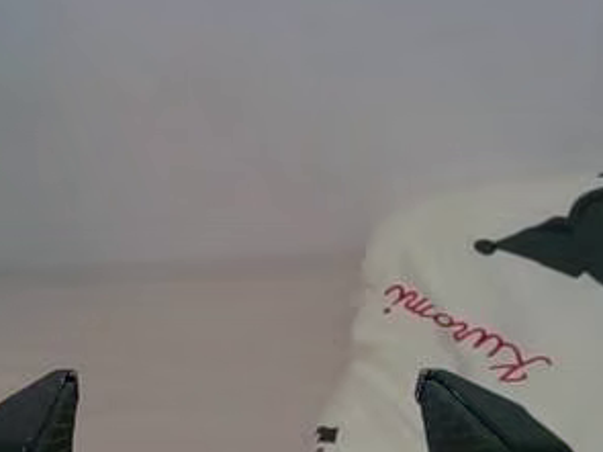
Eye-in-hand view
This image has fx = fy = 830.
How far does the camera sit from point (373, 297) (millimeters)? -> Roughly 734mm.
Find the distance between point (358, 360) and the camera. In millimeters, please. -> Roughly 677mm.
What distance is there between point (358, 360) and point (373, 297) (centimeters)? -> Roughly 7.5cm.
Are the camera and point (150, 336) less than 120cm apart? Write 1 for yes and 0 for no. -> 1
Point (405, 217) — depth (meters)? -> Roughly 0.830m.
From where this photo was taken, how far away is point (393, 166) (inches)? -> Roughly 34.6in.
